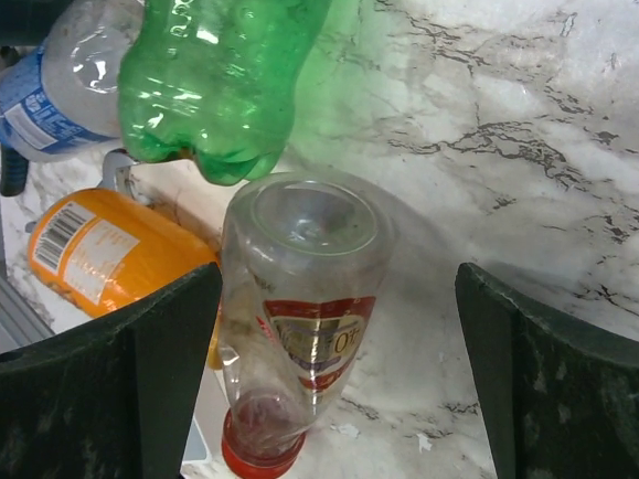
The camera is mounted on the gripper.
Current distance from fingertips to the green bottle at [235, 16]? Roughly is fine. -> About 0.09 m
